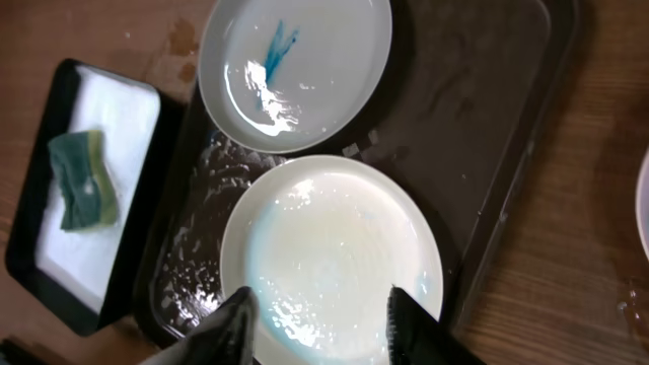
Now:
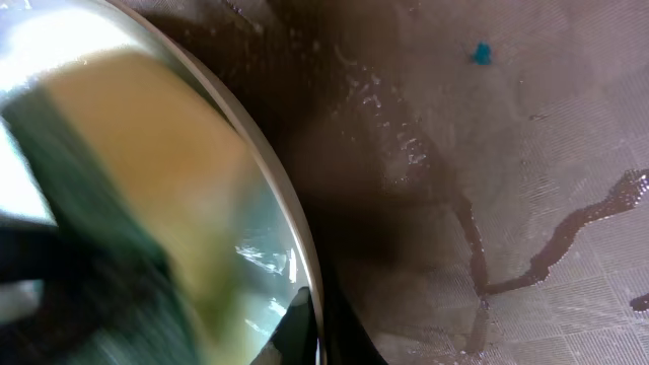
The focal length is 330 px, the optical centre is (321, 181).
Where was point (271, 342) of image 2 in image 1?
on the gripper
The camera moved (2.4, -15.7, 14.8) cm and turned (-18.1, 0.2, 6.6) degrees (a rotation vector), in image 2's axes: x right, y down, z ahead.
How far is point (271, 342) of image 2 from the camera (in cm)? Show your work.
Match in image 1: it moves with the camera, so can't triangulate
Estimated depth ≈ 6.3 cm
